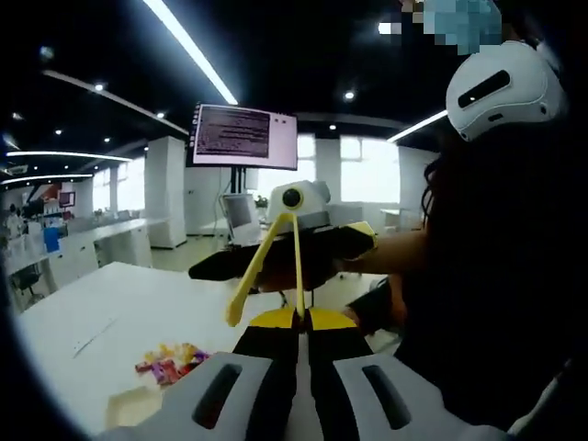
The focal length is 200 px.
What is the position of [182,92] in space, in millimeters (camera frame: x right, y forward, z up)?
(-1894, 2122, 2102)

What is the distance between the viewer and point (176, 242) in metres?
3.721

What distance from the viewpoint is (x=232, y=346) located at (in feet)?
1.358

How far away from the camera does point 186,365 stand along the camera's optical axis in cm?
30.2

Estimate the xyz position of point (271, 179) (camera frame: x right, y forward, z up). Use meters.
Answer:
(-0.687, 4.408, 1.033)

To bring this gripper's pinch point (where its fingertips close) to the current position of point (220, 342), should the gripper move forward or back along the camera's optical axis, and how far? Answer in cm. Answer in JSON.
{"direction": "forward", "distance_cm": 29.9}

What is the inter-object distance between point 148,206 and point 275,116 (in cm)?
408.2

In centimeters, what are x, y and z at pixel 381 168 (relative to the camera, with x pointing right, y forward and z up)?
(199.7, 437.7, 137.0)

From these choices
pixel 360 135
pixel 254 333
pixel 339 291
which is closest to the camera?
pixel 254 333

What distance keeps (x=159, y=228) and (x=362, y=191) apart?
4740 mm

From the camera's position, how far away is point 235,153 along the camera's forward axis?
87.2 centimetres

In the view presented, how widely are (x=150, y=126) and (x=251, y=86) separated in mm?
2337

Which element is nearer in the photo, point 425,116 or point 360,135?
point 425,116

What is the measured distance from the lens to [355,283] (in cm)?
241.7

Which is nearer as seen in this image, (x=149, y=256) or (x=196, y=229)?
(x=149, y=256)

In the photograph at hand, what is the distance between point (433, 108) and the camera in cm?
269.3

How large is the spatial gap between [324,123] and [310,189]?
4545mm

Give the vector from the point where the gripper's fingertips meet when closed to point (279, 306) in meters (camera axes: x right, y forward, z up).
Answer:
(-0.072, 0.513, -0.239)

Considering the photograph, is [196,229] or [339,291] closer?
[339,291]

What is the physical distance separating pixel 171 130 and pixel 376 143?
4.912 m

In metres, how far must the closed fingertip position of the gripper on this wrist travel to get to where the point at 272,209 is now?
0.143

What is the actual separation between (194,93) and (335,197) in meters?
3.694

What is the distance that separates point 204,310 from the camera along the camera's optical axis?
0.567m

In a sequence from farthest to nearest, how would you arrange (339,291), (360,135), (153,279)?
(360,135) > (339,291) > (153,279)

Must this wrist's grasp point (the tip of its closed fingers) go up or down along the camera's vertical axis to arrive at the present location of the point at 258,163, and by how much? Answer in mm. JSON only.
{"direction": "up", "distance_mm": 362}

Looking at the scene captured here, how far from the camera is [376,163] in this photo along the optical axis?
4.369m

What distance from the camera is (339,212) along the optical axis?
3.656 meters
